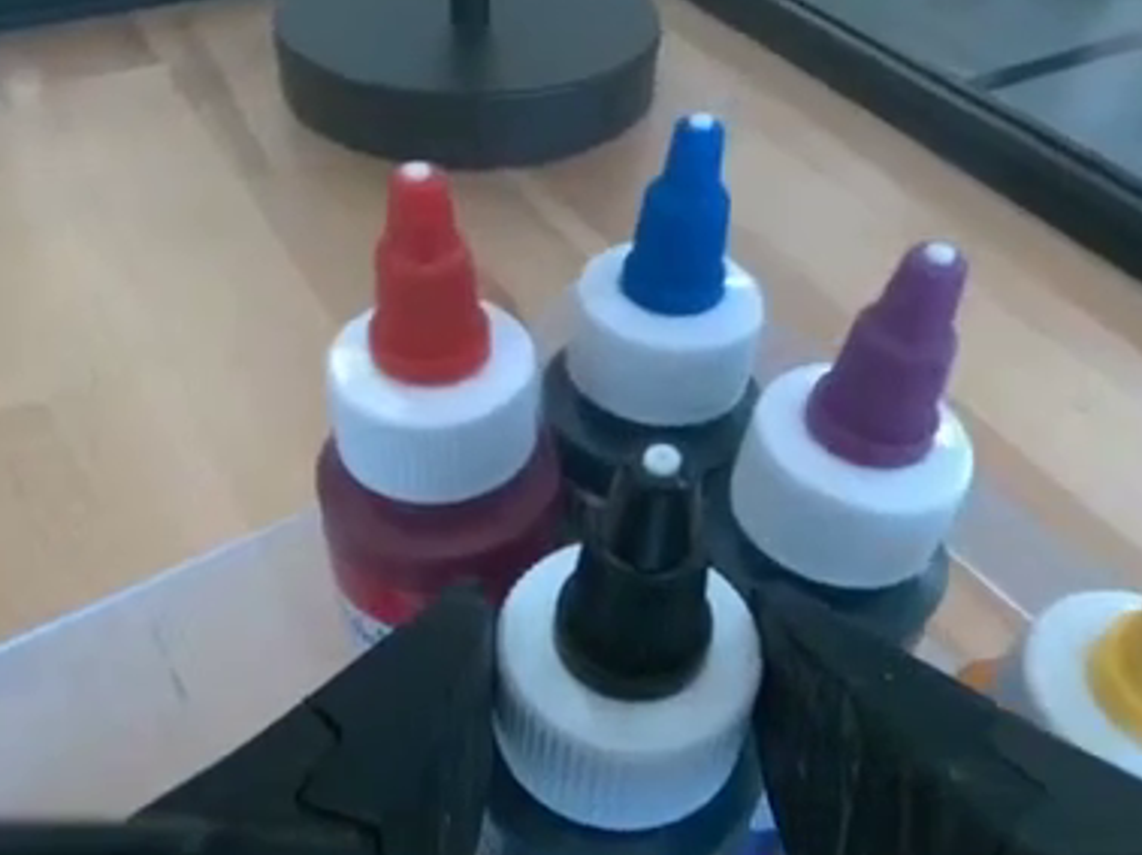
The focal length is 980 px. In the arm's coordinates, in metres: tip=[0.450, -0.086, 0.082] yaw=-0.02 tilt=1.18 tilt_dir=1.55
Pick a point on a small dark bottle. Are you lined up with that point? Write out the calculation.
Small dark bottle: pixel (629, 642)
Where the gripper would land if lowered straight down: (630, 646)
Offset right in the picture: about -0.001 m
Offset up in the picture: about -0.009 m
Picture right, in the arm's axes = (cos(yaw), sin(yaw)) = (cos(-0.02), sin(-0.02)) = (1.000, -0.020)
Picture up, in the arm's axes = (-sin(yaw), cos(yaw)) = (0.020, 1.000)
Move = offset right * picture right + offset up * picture up = -0.001 * (1.000, -0.020) + (-0.009) * (0.020, 1.000) = (-0.001, -0.009) m
Target = tip + move = (0.450, -0.086) + (-0.001, -0.009) = (0.449, -0.095) m
Distance to move = sqrt((-0.001)^2 + (-0.009)^2) = 0.009 m
Lined up (within 0.02 m)? 0.009 < 0.02, so yes
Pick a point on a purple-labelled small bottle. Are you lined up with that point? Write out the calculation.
Purple-labelled small bottle: pixel (835, 512)
Where the gripper would land if lowered straight down: (630, 646)
Offset right in the picture: about 0.026 m
Offset up in the picture: about 0.016 m
Picture right, in the arm's axes = (cos(yaw), sin(yaw)) = (cos(-0.02), sin(-0.02)) = (1.000, -0.020)
Picture up, in the arm's axes = (-sin(yaw), cos(yaw)) = (0.020, 1.000)
Move = offset right * picture right + offset up * picture up = 0.026 * (1.000, -0.020) + 0.016 * (0.020, 1.000) = (0.026, 0.015) m
Target = tip + move = (0.450, -0.086) + (0.026, 0.015) = (0.476, -0.071) m
Distance to move = sqrt(0.026^2 + 0.015^2) = 0.030 m
Lined up (within 0.02 m)? 0.030 >= 0.02, so no
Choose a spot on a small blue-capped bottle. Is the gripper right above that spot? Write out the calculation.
Small blue-capped bottle: pixel (648, 376)
Where the gripper would land if lowered straight down: (630, 646)
Offset right in the picture: about 0.005 m
Offset up in the picture: about 0.043 m
Picture right, in the arm's axes = (cos(yaw), sin(yaw)) = (cos(-0.02), sin(-0.02)) = (1.000, -0.020)
Picture up, in the arm's axes = (-sin(yaw), cos(yaw)) = (0.020, 1.000)
Move = offset right * picture right + offset up * picture up = 0.005 * (1.000, -0.020) + 0.043 * (0.020, 1.000) = (0.006, 0.043) m
Target = tip + move = (0.450, -0.086) + (0.006, 0.043) = (0.456, -0.043) m
Distance to move = sqrt(0.006^2 + 0.043^2) = 0.043 m
Lined up (within 0.02 m)? 0.043 >= 0.02, so no
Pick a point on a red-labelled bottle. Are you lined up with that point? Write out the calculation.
Red-labelled bottle: pixel (433, 463)
Where the gripper would land if lowered straight down: (630, 646)
Offset right in the picture: about -0.024 m
Offset up in the picture: about 0.027 m
Picture right, in the arm's axes = (cos(yaw), sin(yaw)) = (cos(-0.02), sin(-0.02)) = (1.000, -0.020)
Picture up, in the arm's axes = (-sin(yaw), cos(yaw)) = (0.020, 1.000)
Move = offset right * picture right + offset up * picture up = -0.024 * (1.000, -0.020) + 0.027 * (0.020, 1.000) = (-0.023, 0.027) m
Target = tip + move = (0.450, -0.086) + (-0.023, 0.027) = (0.427, -0.059) m
Distance to move = sqrt((-0.023)^2 + 0.027^2) = 0.035 m
Lined up (within 0.02 m)? 0.035 >= 0.02, so no
